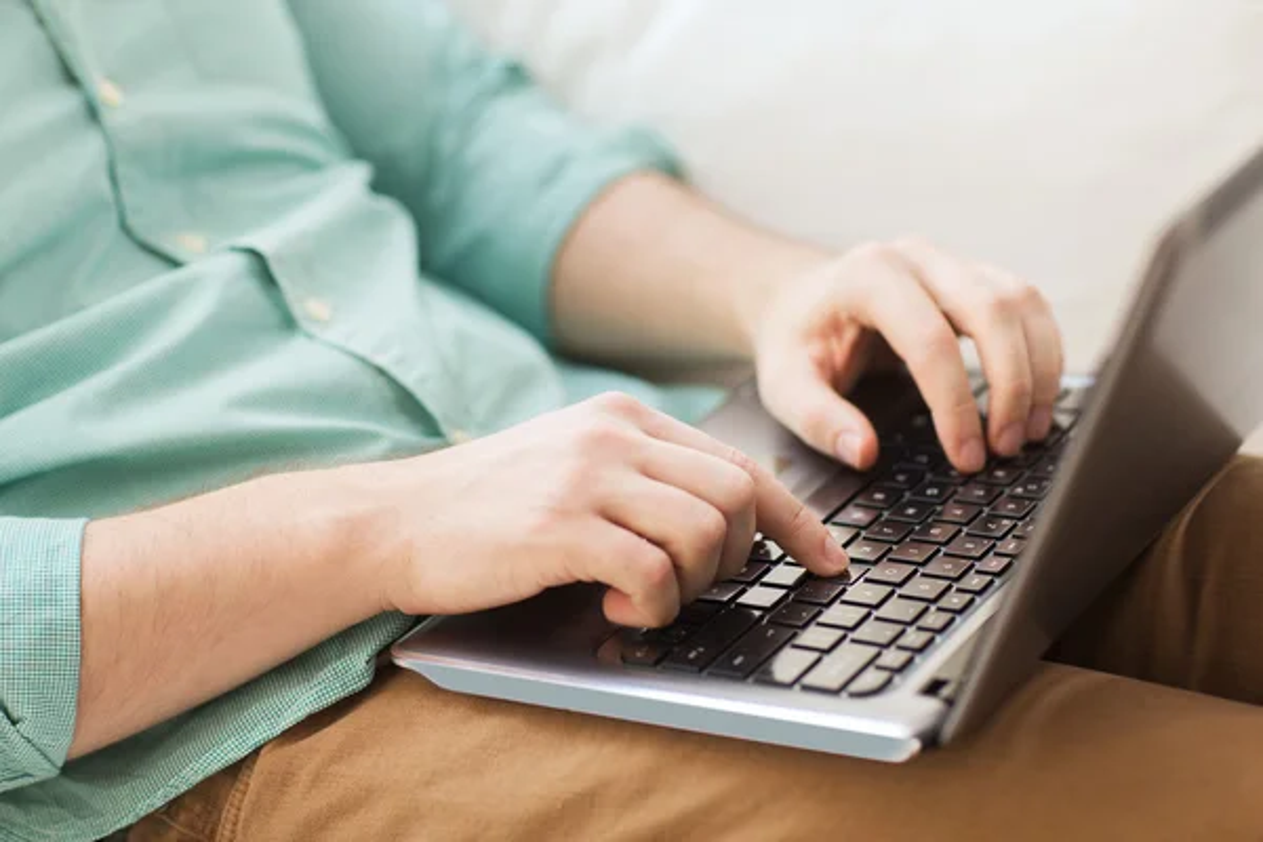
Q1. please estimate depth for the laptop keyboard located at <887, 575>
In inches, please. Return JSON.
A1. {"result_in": 39.6}

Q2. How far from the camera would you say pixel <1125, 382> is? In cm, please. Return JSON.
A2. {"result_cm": 84.7}

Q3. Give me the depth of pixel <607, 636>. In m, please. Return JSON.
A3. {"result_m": 0.984}

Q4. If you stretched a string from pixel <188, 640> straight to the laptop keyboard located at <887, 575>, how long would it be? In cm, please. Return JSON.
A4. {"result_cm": 29.1}

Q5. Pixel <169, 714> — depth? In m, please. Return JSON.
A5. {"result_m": 1.009}

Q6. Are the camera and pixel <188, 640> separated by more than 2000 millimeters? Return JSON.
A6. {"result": false}

